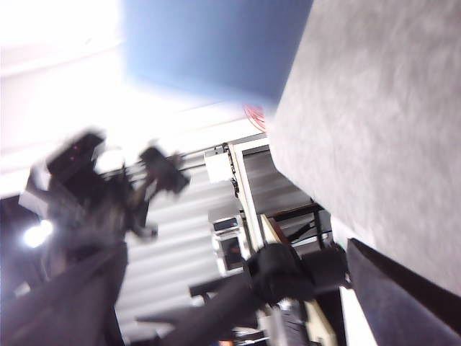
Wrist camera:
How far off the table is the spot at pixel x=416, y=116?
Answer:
approx. 0 mm
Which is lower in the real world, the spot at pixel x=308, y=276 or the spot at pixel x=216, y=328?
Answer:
the spot at pixel x=308, y=276
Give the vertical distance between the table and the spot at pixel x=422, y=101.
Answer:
approx. 0 mm
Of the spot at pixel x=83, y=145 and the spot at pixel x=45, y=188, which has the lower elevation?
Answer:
the spot at pixel x=83, y=145
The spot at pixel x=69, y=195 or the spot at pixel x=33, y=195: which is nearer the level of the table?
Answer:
the spot at pixel x=69, y=195
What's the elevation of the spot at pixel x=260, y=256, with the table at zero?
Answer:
approx. 120 mm
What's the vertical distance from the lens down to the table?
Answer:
approx. 152 mm
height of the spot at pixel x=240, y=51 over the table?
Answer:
approx. 126 mm
